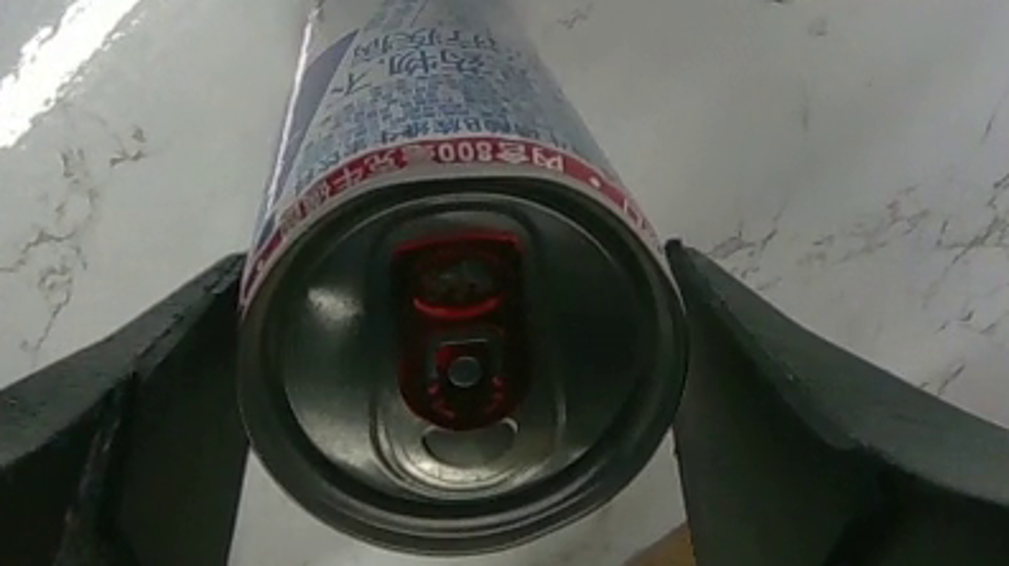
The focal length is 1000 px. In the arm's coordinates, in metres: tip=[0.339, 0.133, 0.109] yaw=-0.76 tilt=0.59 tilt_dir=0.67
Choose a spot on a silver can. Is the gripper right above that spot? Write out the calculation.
Silver can: at (465, 337)
Where the gripper would land: (460, 276)
Gap right in the picture: about -0.003 m
Gap up in the picture: about 0.010 m (measured parallel to the ground, though from here the point appears below the landing spot)
Picture right, in the arm's axes = (cos(yaw), sin(yaw)) = (cos(-0.76), sin(-0.76)) = (0.725, -0.689)
Picture up, in the arm's axes = (-sin(yaw), cos(yaw)) = (0.689, 0.725)
Move = gap right * picture right + gap up * picture up = -0.003 * (0.725, -0.689) + 0.010 * (0.689, 0.725) = (0.005, 0.009) m
New position = tip + move = (0.339, 0.133) + (0.005, 0.009) = (0.344, 0.142) m
Distance to move = sqrt(0.005^2 + 0.009^2) = 0.010 m
Lined up (within 0.02 m)? 0.010 < 0.02, so yes
